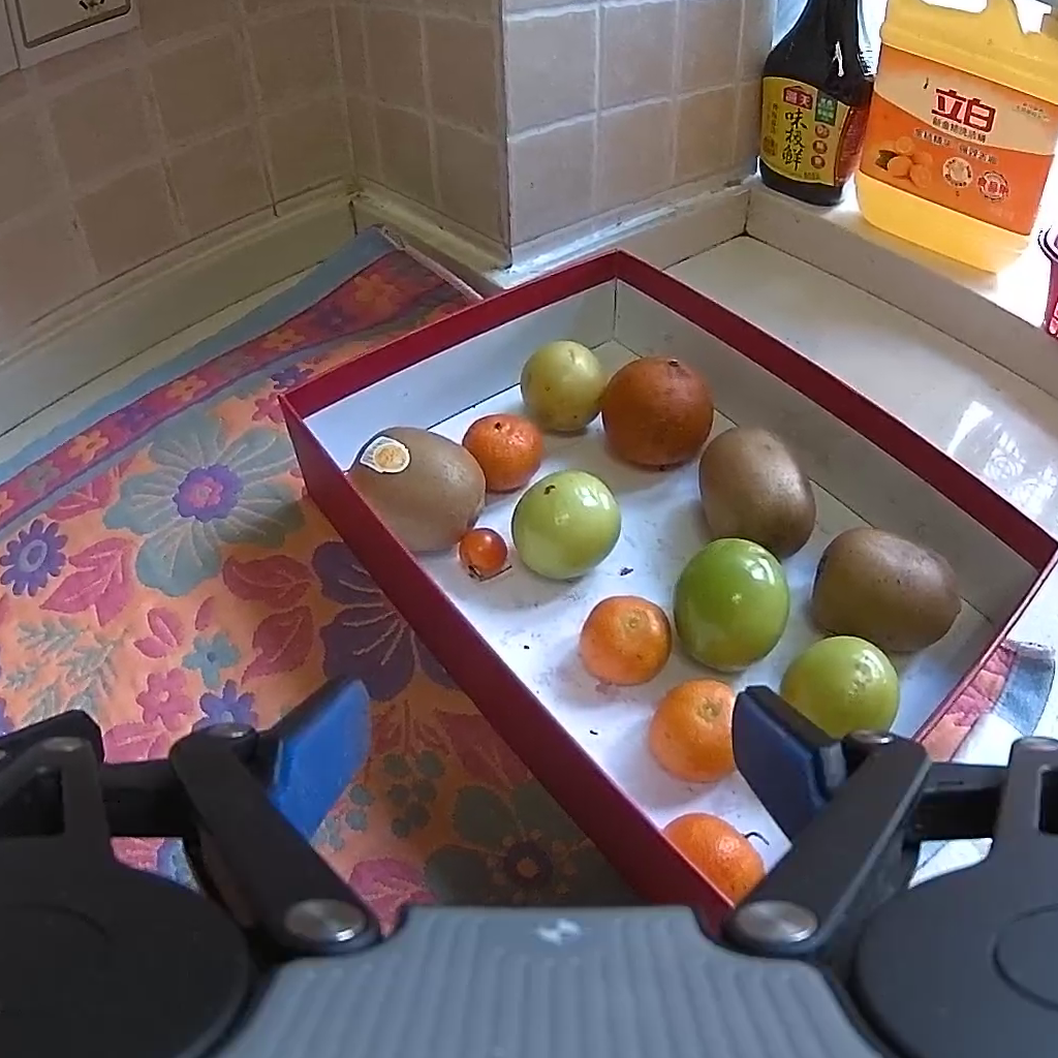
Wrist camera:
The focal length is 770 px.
[request] Which way across the photo must the red box at (651, 307) be dragged so that it reaches the cherry tomato at (485, 554)? Answer right or left.
[reply] left
[request] Hey, the place where the tangerine at (628, 633) is: how would the cherry tomato at (485, 554) have to move to get there, in the camera's left/right, up/down and forward/back? Give it in centimetres. Roughly is fine.
[reply] right: 6 cm, down: 3 cm and back: 4 cm
[request] Is a gripper opening of 2 cm too small to fit around the tangerine? (Y/N)
[reply] Y
[request] in the photo, does the red box at (651, 307) have to go down or up to get to the tangerine?
[reply] down
